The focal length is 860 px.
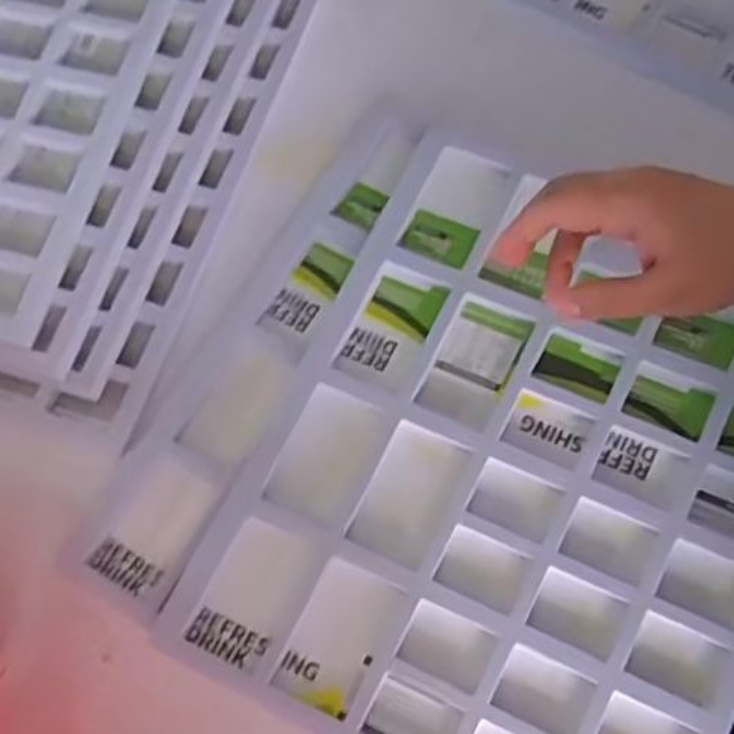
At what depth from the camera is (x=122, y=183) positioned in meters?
0.683

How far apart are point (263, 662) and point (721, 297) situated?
35.4 centimetres

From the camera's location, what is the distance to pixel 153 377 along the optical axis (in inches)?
25.37

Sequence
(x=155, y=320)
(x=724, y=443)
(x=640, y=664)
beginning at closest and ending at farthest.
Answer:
(x=640, y=664) → (x=724, y=443) → (x=155, y=320)

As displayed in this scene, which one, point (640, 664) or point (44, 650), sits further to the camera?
point (44, 650)

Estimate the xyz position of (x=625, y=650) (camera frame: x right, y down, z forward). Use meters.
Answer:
(0.159, 0.176, 0.501)

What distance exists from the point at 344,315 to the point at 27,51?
0.340 m

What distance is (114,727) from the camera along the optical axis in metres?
0.551

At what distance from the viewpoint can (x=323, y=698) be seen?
53.0 centimetres

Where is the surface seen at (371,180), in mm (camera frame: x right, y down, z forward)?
(7, -139, 690)

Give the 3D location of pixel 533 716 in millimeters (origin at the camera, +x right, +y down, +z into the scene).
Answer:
(103, 216, 502)

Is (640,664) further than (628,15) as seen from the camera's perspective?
No

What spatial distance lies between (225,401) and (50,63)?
0.293m

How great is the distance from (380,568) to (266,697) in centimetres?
10.7

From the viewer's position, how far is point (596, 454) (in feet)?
1.841

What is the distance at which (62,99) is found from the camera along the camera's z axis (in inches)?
27.42

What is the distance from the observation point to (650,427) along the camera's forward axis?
552 millimetres

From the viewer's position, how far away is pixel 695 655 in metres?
0.493

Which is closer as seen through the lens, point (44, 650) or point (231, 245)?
point (44, 650)

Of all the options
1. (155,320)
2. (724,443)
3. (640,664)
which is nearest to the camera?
(640,664)

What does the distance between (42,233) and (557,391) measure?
391 mm

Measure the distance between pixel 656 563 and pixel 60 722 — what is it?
15.76 inches

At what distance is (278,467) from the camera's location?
58.6cm
